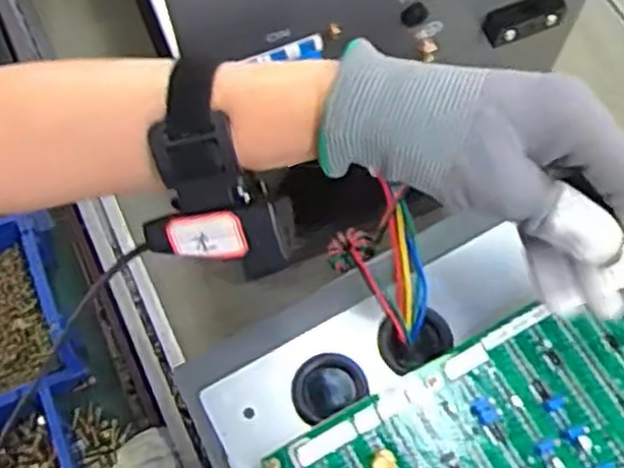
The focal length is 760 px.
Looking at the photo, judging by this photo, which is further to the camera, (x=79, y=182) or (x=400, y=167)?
(x=79, y=182)

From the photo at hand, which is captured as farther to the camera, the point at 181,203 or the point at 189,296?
the point at 189,296

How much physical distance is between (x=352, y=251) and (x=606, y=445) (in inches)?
6.81

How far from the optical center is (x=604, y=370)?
1.296ft

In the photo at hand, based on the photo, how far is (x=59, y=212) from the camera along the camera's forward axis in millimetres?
742

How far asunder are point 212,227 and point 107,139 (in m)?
0.064

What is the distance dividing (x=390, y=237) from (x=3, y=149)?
0.734 ft

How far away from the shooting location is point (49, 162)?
0.338 meters

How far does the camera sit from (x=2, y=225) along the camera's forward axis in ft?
2.210

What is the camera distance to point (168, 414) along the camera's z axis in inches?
27.55

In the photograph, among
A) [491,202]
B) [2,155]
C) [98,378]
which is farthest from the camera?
[98,378]

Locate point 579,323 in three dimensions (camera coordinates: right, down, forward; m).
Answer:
(0.142, 0.047, 0.405)

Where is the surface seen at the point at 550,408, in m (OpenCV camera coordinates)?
(0.121, 0.088, 0.386)

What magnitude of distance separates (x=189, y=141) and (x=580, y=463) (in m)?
0.247

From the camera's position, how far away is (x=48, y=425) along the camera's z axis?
63.0cm

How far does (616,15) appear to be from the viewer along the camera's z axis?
0.855 metres

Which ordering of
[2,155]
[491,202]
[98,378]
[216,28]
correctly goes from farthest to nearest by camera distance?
1. [98,378]
2. [216,28]
3. [2,155]
4. [491,202]

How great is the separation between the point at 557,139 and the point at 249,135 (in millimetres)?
128

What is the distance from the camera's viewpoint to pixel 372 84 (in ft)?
1.017

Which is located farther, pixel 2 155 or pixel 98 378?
pixel 98 378

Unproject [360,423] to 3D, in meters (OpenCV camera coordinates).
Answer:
(0.025, 0.097, 0.385)

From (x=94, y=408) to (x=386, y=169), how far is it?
0.460m

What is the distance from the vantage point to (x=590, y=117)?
0.297 m
